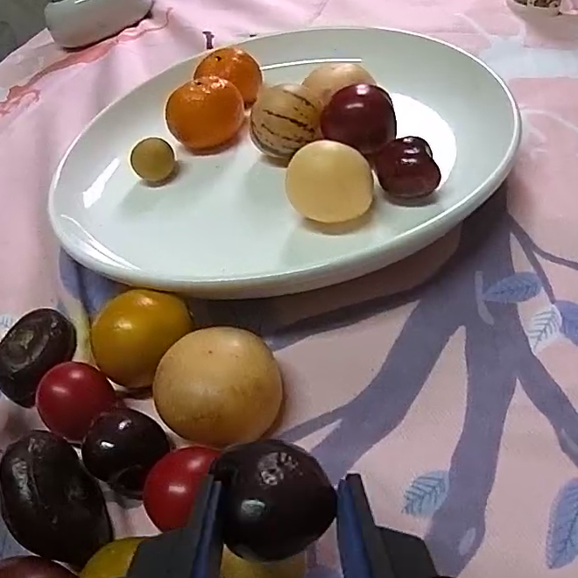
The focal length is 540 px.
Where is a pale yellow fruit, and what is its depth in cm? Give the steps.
Pixel: (220, 378)
Edges: (154, 401), (280, 372)
Span in pixels = √((280 − 154)² + (401 − 372)²) = 129 px
Real span ≈ 4.4 cm
Distance = focal length × real span / span in pixels = 540 × 4.4 / 129 = 18.4 cm
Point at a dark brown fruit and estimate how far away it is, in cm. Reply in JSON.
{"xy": [54, 509], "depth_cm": 15.5}
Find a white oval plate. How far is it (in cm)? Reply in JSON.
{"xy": [214, 232], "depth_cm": 25.8}
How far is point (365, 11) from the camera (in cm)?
42.7
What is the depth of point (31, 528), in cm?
15.1
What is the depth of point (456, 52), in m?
0.278
